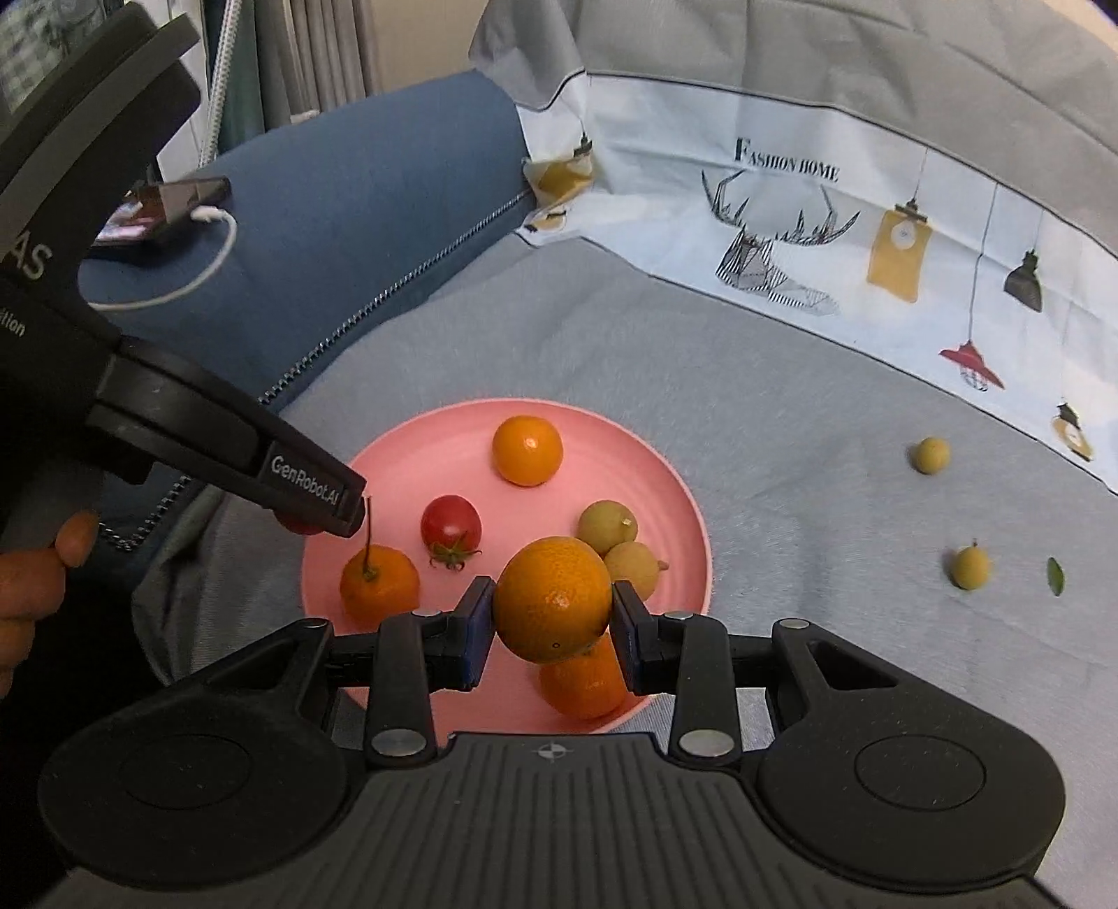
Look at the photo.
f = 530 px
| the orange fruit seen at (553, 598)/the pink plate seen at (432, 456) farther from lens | the pink plate |
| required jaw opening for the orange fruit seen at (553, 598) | 3 centimetres |
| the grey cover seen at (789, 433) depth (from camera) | 33 centimetres |
